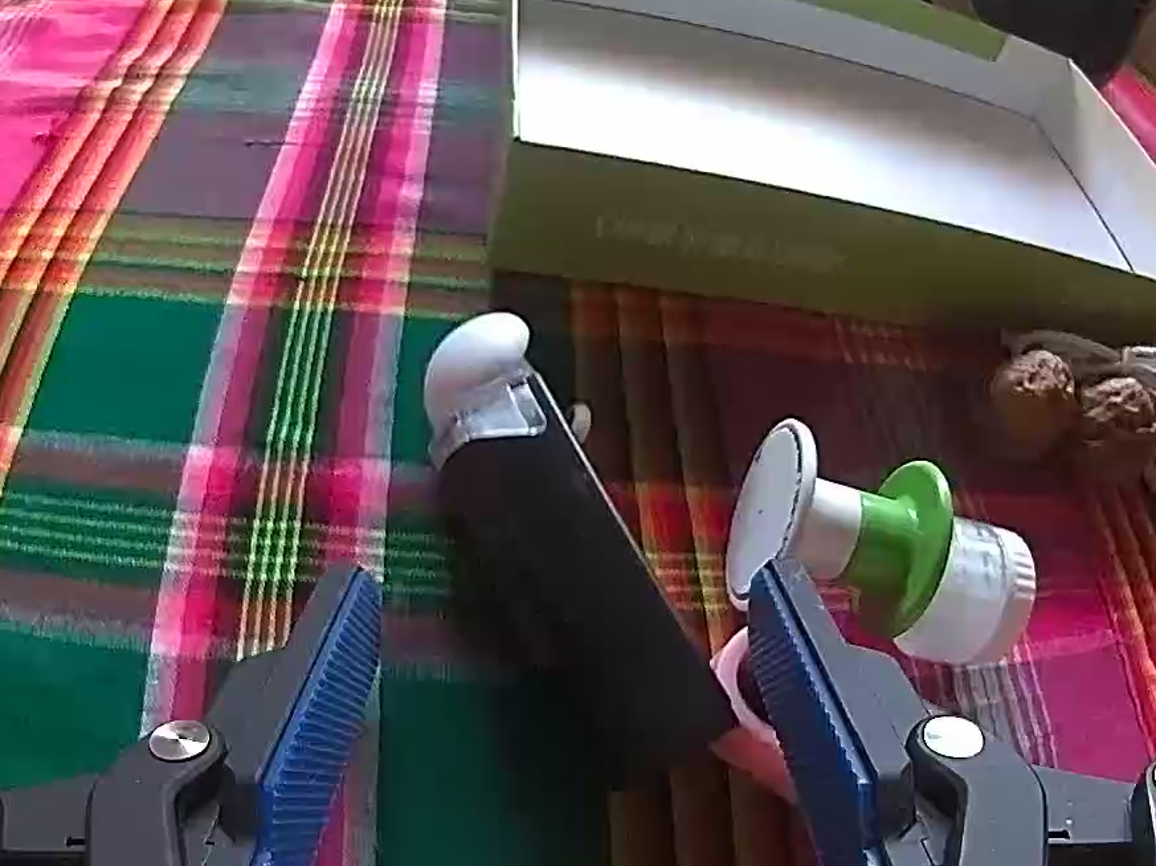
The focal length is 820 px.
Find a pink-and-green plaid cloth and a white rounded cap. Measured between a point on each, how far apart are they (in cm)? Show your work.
Pink-and-green plaid cloth: pixel (35, 375), depth ≈ 14.3 cm
White rounded cap: pixel (483, 351), depth ≈ 14.0 cm
Gap in the image plane ≈ 9.5 cm
Depth gap = 14.3 - 14.0 = 0.3 cm
Distance = √(gap in the image plane² + depth gap²) = √(9.5² + 0.3²) = 9.5 cm
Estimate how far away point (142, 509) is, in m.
0.132
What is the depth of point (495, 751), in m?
0.120
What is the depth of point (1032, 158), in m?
0.283
